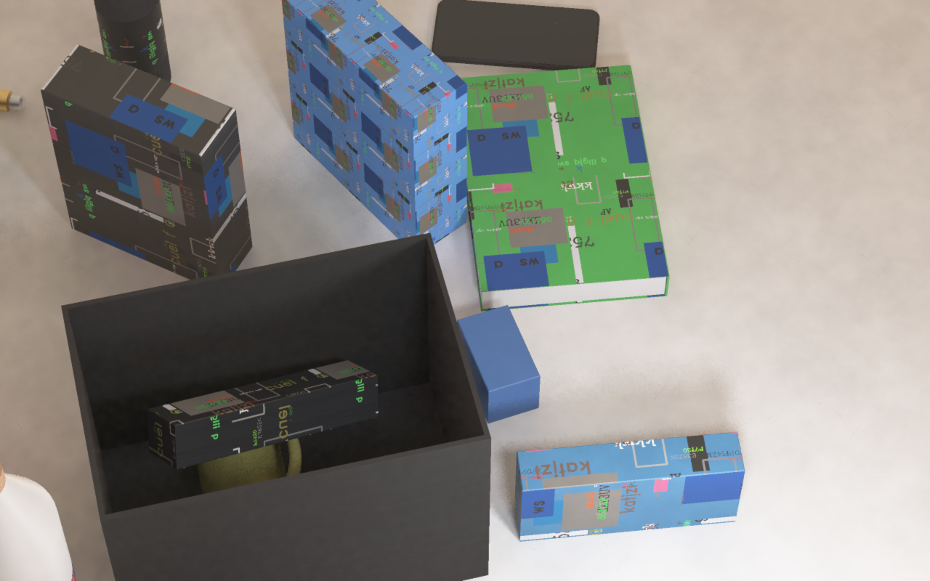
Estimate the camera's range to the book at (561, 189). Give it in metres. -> Somewhere near 2.19 meters.
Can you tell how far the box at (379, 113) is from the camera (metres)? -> 2.07 meters or so.
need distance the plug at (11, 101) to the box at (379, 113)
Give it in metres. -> Somewhere around 0.41 meters.
